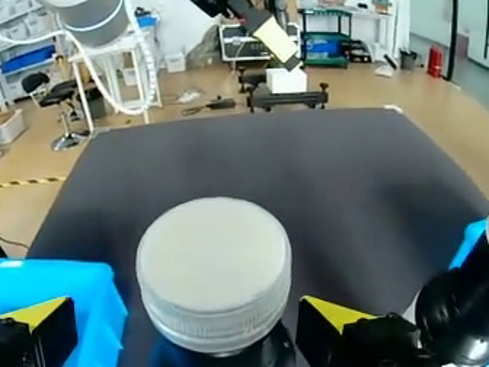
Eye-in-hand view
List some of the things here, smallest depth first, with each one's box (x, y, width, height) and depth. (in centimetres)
black office chair: [20, 73, 70, 78]; 226.4 cm
white box: [266, 68, 41, 27]; 232.3 cm
red fire extinguisher: [426, 47, 16, 32]; 309.6 cm
white box: [25, 15, 24, 21]; 330.8 cm
white box: [6, 22, 23, 17]; 332.5 cm
blue plastic bin: [0, 47, 55, 27]; 352.4 cm
white box: [164, 54, 22, 19]; 386.0 cm

